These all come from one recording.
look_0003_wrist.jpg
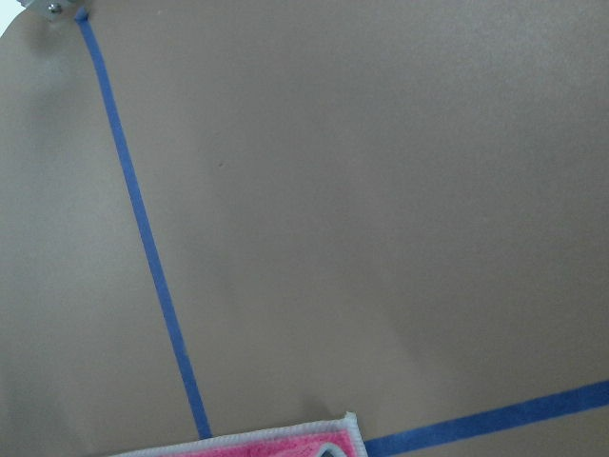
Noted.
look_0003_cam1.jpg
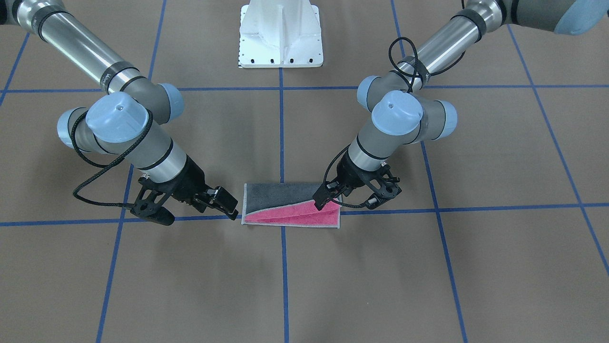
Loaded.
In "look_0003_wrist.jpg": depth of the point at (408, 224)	23.6 centimetres.
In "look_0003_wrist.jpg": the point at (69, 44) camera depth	35.9 centimetres.
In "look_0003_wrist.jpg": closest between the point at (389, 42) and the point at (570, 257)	The point at (570, 257).
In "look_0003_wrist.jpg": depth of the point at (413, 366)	23.0 centimetres.
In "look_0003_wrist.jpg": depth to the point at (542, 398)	20.4 centimetres.
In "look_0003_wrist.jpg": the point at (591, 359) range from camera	19.7 centimetres.
